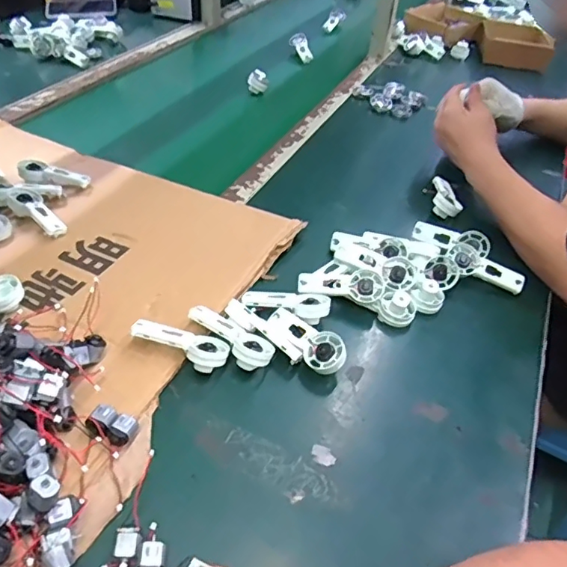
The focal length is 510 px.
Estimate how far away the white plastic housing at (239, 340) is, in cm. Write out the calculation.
Edge pixels: (187, 315), (270, 361)
Real span ≈ 9.5 cm
Span in the image = √((270 − 187)² + (361 − 315)²) = 95 px
Depth = focal length × real span ÷ span in the image = 510 × 9.5 ÷ 95 = 51.0 cm
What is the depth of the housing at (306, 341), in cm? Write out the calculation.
Edge pixels: (267, 323), (345, 361)
Real span ≈ 8.8 cm
Span in the image = √((345 − 267)² + (361 − 323)²) = 87 px
Depth = focal length × real span ÷ span in the image = 510 × 8.8 ÷ 87 = 51.6 cm
